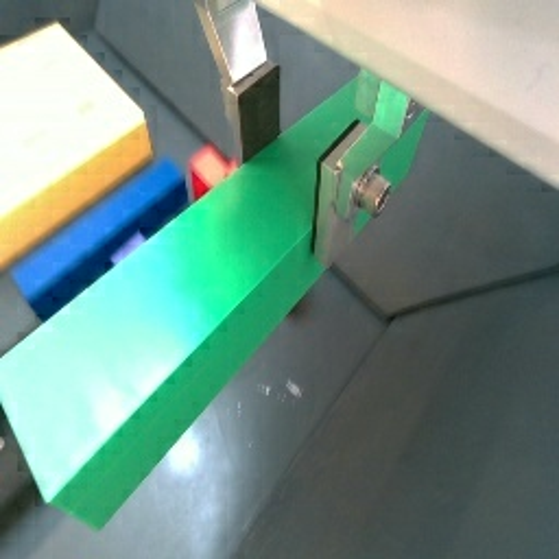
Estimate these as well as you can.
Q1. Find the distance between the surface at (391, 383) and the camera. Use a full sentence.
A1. The surface at (391, 383) appears at a camera distance of 0.32 m.

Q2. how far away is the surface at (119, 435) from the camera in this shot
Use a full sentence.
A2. Measured from the camera, the surface at (119, 435) is 0.09 m away.

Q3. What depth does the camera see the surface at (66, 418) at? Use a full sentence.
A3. The surface at (66, 418) lies at roughly 0.09 m from the camera.

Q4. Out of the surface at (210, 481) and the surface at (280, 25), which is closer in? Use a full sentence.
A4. In the depth comparison of the surface at (210, 481) and the surface at (280, 25), the closer one is the surface at (210, 481).

